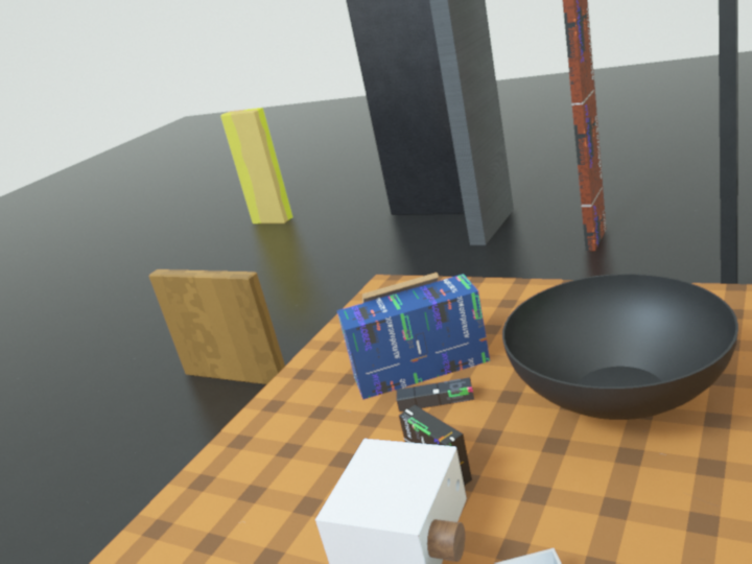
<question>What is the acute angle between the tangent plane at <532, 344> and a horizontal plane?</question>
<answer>52 degrees</answer>
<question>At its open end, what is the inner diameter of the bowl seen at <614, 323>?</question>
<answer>18 centimeters</answer>
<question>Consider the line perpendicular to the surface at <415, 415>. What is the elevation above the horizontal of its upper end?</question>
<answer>90 degrees</answer>
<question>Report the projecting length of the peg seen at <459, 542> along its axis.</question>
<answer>2 centimeters</answer>
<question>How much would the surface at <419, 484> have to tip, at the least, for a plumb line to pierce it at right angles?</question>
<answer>0 degrees</answer>
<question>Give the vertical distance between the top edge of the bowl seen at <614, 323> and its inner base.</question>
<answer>6 centimeters</answer>
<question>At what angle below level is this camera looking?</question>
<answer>24 degrees</answer>
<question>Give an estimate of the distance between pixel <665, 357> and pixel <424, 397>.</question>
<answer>21 centimeters</answer>
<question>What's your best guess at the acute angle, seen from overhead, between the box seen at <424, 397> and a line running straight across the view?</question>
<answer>1 degree</answer>
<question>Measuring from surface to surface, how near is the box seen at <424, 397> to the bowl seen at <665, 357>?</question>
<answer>5 centimeters</answer>
